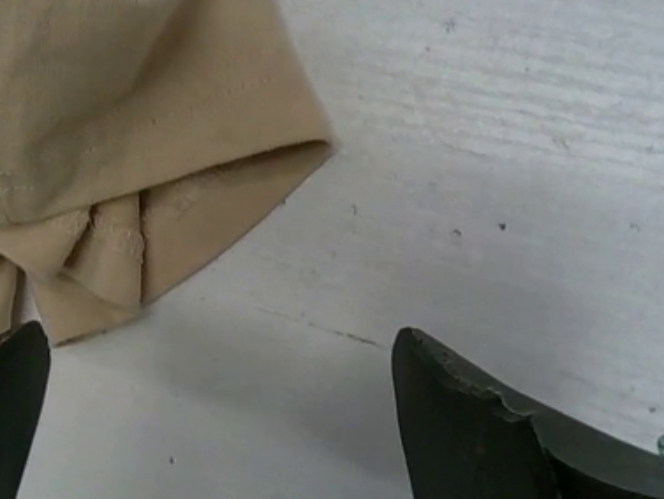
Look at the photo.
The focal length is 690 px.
Q: Could you estimate how far the point at (506,64) is from the camera? Measure in m. Digits only.
A: 0.168
Q: camera to the point at (548,23) distance pls
Measure in m. Digits only.
A: 0.165
Q: Which of these is closer to the viewer: the point at (633,489) or the point at (178,22)?
A: point at (633,489)
Q: is the point at (529,22) closer than 0.07 m to the camera
A: No.
Q: Camera-to-point at (148,34) range? Measure in m. Digits only.
A: 0.147
Q: The point at (622,344) — depth? Measure in m. Digits only.
A: 0.168
